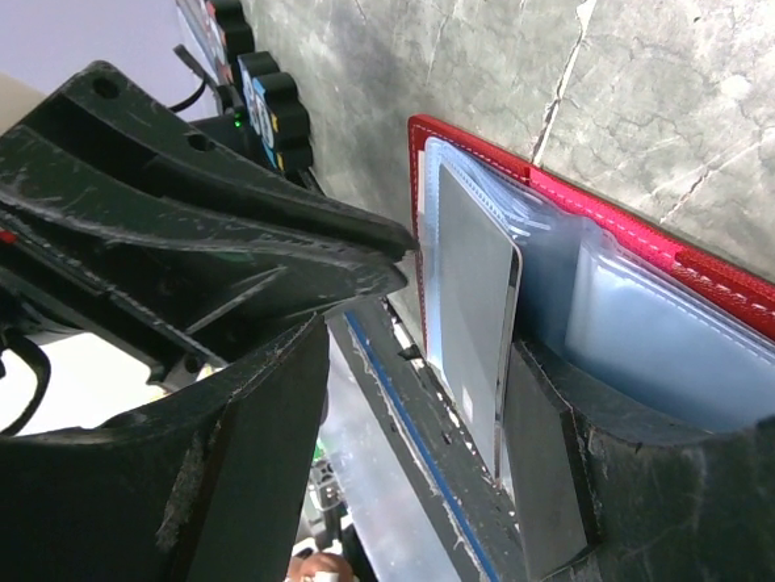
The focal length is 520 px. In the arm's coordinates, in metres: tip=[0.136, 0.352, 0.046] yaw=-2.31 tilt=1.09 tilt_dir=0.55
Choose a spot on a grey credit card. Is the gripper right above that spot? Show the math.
Grey credit card: pixel (480, 259)
Spot straight below the gripper: (470, 307)
Error right in the image ≈ 0.003 m
Error up in the image ≈ 0.020 m
Image right, in the arm's axes = (cos(yaw), sin(yaw)) = (cos(-2.31), sin(-2.31)) = (-0.674, -0.739)
Image up, in the arm's axes = (-sin(yaw), cos(yaw)) = (0.739, -0.674)
Move = error right * image right + error up * image up = 0.003 * (-0.674, -0.739) + 0.020 * (0.739, -0.674) = (0.013, -0.016) m
Target = tip + move = (0.136, 0.352) + (0.013, -0.016) = (0.149, 0.336) m
Length of the move = sqrt(0.013^2 + (-0.016)^2) = 0.021 m
Lined up (within 0.02 m)? 0.021 >= 0.02, so no
